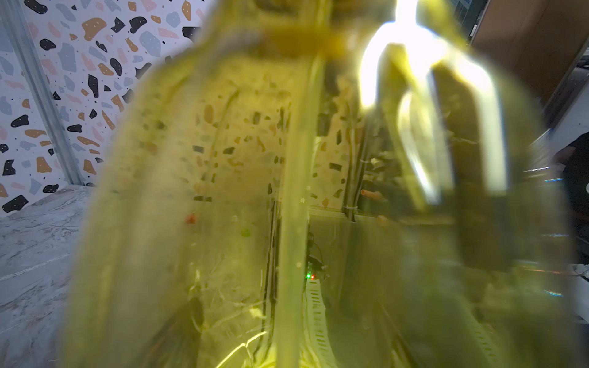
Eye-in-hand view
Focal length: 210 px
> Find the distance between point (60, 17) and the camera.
550 millimeters.
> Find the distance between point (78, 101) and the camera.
640 millimeters.
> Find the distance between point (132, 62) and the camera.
605 millimeters.
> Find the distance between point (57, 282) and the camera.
426 millimeters.
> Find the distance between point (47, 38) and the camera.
566 millimeters.
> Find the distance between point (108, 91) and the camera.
633 millimeters.
